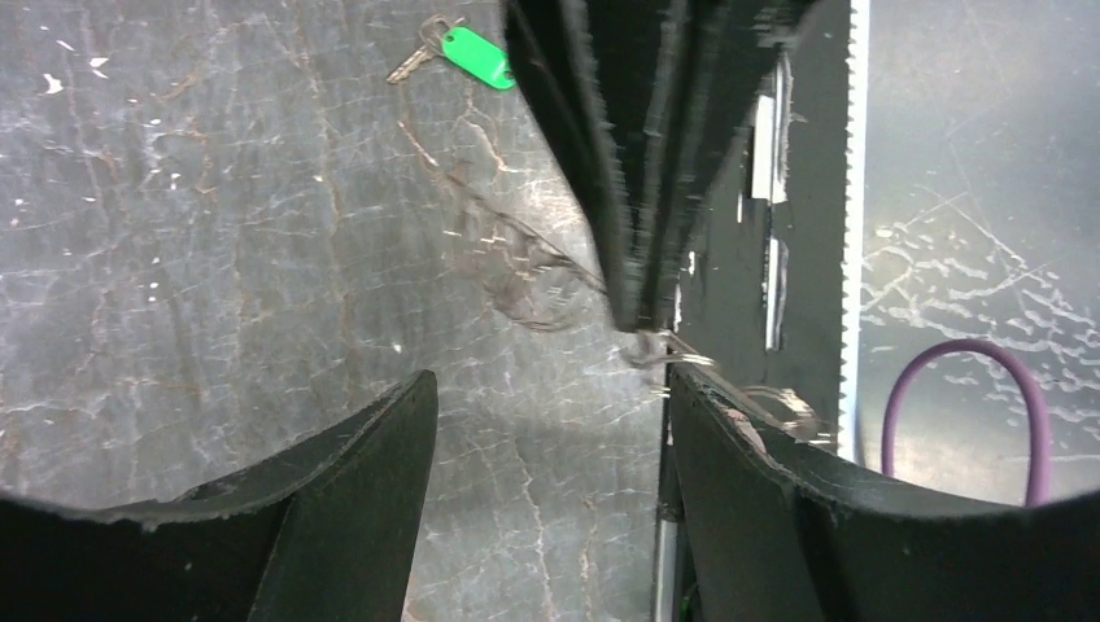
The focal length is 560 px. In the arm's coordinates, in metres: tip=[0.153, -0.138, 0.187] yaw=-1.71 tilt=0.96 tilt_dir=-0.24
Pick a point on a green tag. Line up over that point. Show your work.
Green tag: at (471, 52)
Spot straight below the gripper: (515, 365)
Error right in the image ≈ -0.025 m
Error up in the image ≈ 0.186 m
Image right, in the arm's axes = (cos(yaw), sin(yaw)) = (cos(-1.71), sin(-1.71)) = (-0.139, -0.990)
Image up, in the arm's axes = (-sin(yaw), cos(yaw)) = (0.990, -0.139)
Move = error right · image right + error up · image up = -0.025 · (-0.139, -0.990) + 0.186 · (0.990, -0.139) = (0.188, -0.001) m
Target = tip + move = (0.153, -0.138) + (0.188, -0.001) = (0.341, -0.139) m
Length of the move = √(0.188² + (-0.001)²) = 0.188 m
Lined up to begin with (within 0.02 m)? 0.188 ≥ 0.02, so no
